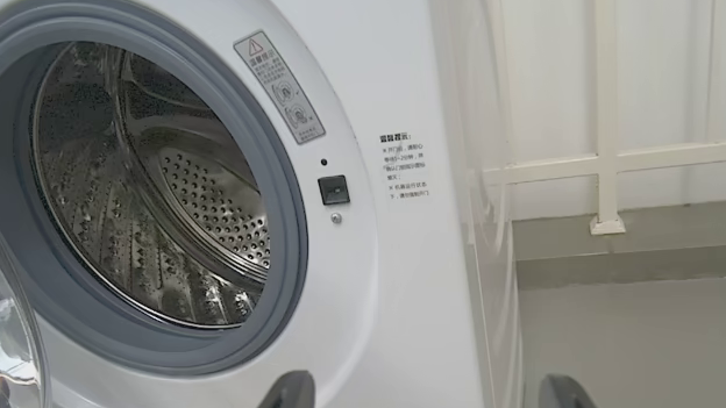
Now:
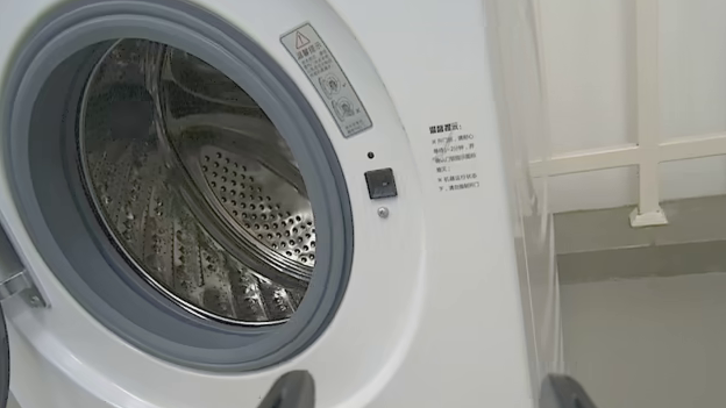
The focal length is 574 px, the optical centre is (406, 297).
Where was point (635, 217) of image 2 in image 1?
[595, 226]
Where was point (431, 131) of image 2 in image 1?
[381, 141]
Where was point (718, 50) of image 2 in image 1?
[675, 64]
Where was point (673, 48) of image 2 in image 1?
[632, 61]
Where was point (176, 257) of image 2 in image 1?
[134, 259]
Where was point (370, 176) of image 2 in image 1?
[323, 182]
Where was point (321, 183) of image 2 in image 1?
[275, 188]
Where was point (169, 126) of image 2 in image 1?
[128, 127]
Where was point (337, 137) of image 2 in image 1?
[291, 144]
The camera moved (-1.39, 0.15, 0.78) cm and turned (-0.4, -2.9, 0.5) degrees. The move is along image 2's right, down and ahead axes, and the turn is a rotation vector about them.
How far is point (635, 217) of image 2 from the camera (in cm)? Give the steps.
In image 1: (595, 226)
Lens distortion: small
Corrected for the turn = (595, 226) rotated by (0.4, 2.9, -0.5) degrees = (627, 219)
Parallax in x = 627 - 635 = -8 px, too small to triangulate
Depth by eye ≈ 117.5 cm
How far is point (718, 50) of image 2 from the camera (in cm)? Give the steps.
In image 1: (675, 64)
Lens distortion: small
Corrected for the turn = (675, 64) rotated by (0.4, 2.9, -0.5) degrees = (710, 51)
Parallax in x = 710 - 718 = -8 px, too small to triangulate
Depth by eye ≈ 105.0 cm
